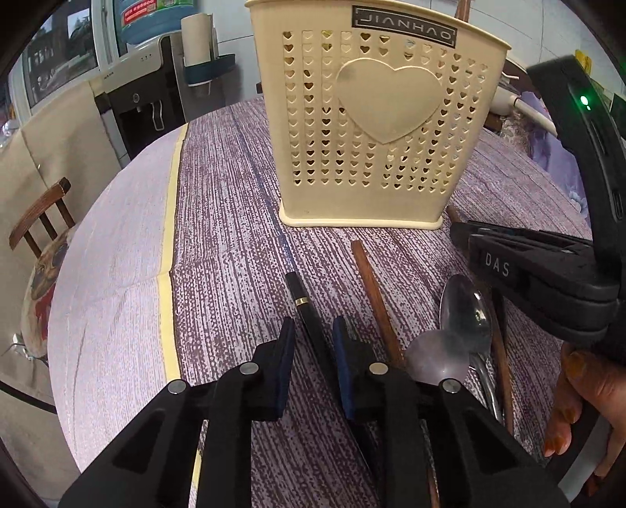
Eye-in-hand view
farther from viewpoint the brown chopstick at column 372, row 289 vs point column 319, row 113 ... brown chopstick at column 372, row 289
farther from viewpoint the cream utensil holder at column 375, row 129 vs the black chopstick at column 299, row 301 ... black chopstick
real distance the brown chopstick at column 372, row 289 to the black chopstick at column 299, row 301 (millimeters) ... 44
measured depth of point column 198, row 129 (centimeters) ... 32.6
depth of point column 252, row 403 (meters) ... 0.062
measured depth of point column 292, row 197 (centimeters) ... 16.0
